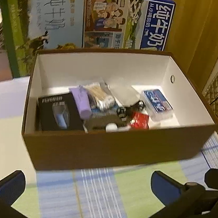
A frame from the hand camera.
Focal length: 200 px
Along the camera's viewing axis, the brown box at pixel x=120, y=147 is 313 mm out.
Along the camera's viewing axis, pixel x=195, y=31 is 753 mm out.
Along the camera's viewing axis, pixel x=195, y=1 is 643 mm out.
Along the camera's viewing axis, pixel x=84, y=153 is 310 mm out.
Along the camera's viewing axis, pixel x=7, y=65 is 475 mm out.
Along the camera's viewing axis, pixel x=174, y=194 is 100 mm out.
